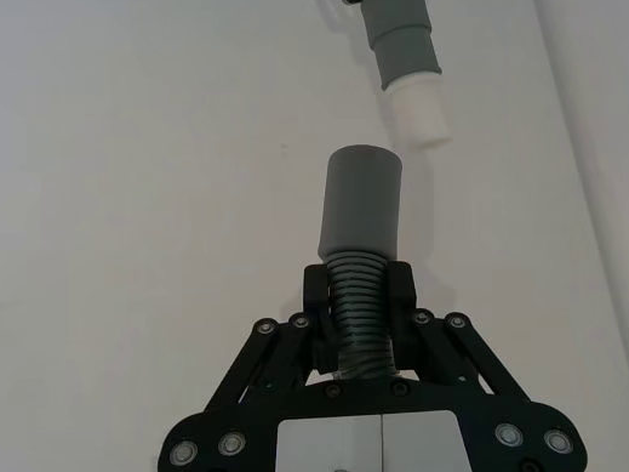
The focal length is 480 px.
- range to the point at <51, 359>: 22.0 centimetres.
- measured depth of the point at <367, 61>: 28.1 centimetres.
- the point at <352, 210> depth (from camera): 15.8 centimetres.
